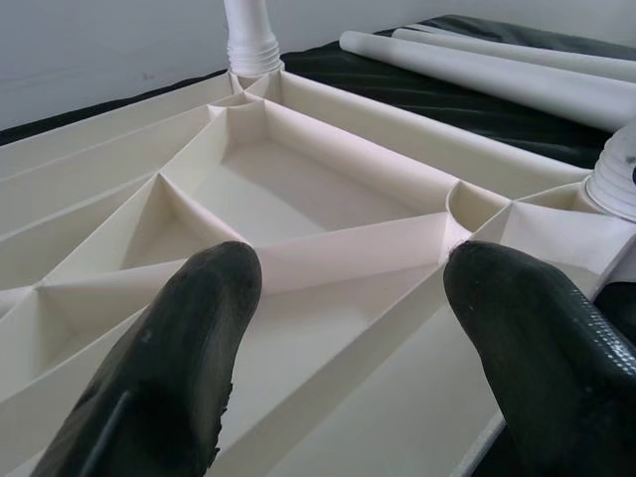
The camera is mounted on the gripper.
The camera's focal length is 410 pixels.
camera to the spot at pixel <228, 123> distance pls
30.7cm
Any idea how far the spot at pixel <261, 119> is from the spot at pixel <228, 123>?
2.6cm
The spot at pixel <294, 194> or the spot at pixel <261, 119>: which one is nearer the camera?
the spot at pixel <294, 194>
How much farther off is the spot at pixel <596, 104> than the spot at pixel <548, 330>?
23.5cm
What's the distance to the spot at pixel <419, 142> from the camera position?
27.2cm
Checking: how far is the spot at pixel <513, 312> from my camera right now?
7.3cm
Calculate the distance from the spot at pixel <548, 330> to the spot at pixel <513, 312>.
0.9cm
